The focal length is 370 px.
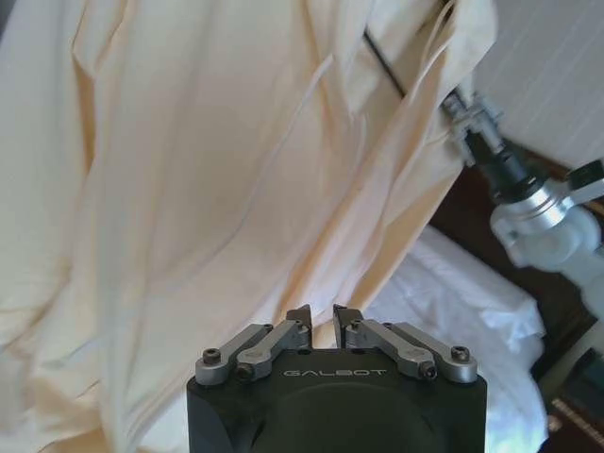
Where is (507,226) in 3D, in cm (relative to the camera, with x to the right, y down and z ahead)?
(28.1, -0.7, 51.2)

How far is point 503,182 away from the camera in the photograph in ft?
1.508

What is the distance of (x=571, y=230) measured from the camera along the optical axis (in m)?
0.474

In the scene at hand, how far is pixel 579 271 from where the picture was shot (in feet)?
1.591

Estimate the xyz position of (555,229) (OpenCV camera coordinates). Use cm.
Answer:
(32.5, -0.2, 47.8)

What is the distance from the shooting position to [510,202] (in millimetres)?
475

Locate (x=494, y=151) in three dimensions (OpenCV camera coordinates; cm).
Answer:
(22.0, -9.3, 42.9)

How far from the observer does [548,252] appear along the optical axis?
0.498 m

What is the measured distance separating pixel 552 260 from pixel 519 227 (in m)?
0.066

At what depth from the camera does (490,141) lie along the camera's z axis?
42.2 centimetres

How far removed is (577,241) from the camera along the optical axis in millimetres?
476

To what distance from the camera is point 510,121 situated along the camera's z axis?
5.657 ft

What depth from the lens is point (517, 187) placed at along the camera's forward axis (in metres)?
0.459
